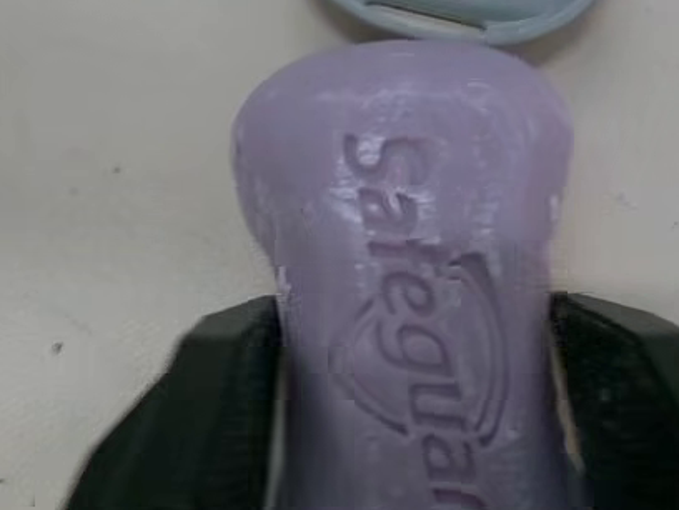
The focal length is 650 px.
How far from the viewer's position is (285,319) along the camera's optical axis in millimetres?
92

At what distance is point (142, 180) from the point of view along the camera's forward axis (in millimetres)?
109

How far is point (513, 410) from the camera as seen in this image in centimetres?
8.1

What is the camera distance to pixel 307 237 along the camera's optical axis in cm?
8.9

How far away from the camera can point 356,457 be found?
81 millimetres

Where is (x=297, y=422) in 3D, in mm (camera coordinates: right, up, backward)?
(-6, -23, -88)

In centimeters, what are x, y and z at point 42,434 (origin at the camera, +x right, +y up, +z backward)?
(-4.7, -2.9, -10.4)

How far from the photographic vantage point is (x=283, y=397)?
94 mm

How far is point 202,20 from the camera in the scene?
113mm

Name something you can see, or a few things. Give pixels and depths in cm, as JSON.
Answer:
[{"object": "purple soap bar", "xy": [415, 242], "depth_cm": 8.4}, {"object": "beige table", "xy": [20, 82], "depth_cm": 11.3}]

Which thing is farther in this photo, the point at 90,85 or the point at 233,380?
the point at 90,85

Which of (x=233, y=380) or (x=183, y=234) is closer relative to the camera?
(x=233, y=380)

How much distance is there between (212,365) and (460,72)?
5.3 cm

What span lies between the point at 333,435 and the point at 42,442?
5.1 cm

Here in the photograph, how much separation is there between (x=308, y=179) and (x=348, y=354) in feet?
0.08

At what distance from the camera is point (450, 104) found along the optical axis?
3.48 inches

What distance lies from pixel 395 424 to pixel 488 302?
20 mm
